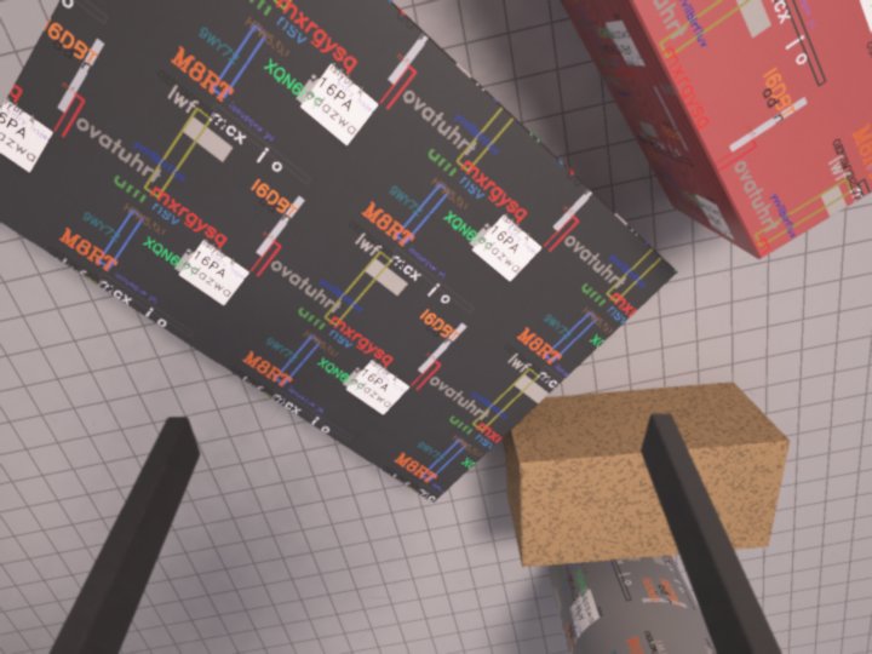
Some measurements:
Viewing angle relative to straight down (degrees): 25
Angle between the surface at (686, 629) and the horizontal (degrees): 90
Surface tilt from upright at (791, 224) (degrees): 90
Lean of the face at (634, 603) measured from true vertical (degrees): 0
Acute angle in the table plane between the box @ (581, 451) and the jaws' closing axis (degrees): 4
